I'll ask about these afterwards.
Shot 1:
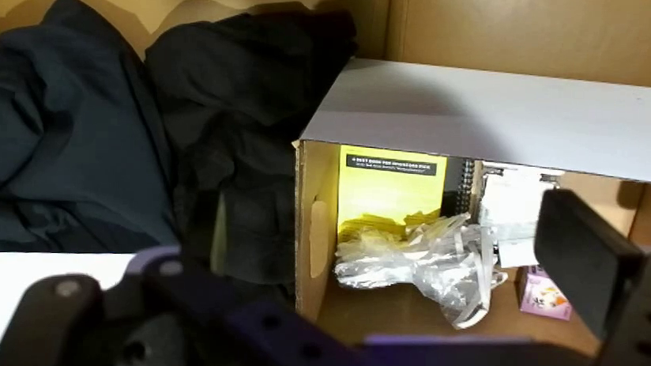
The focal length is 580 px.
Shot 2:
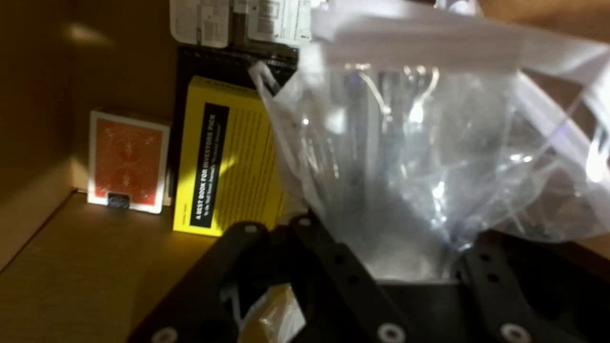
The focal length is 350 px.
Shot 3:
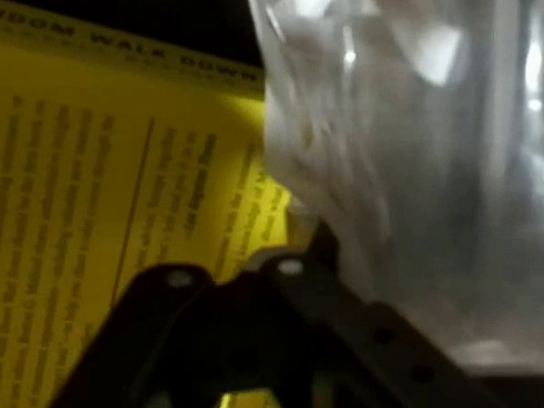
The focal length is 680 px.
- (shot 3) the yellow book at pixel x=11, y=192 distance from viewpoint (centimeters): 17.7
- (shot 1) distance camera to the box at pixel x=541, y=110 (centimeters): 64.6
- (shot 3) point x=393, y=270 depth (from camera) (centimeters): 15.0
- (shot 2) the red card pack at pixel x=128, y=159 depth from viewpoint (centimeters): 31.7
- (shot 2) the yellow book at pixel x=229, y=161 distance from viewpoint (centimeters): 31.4
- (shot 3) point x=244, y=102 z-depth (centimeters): 17.2
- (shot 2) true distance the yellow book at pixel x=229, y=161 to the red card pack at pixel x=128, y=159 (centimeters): 9.2
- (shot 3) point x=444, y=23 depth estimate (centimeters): 13.6
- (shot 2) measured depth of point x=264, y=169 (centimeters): 32.3
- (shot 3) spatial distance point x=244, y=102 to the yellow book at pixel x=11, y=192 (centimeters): 6.1
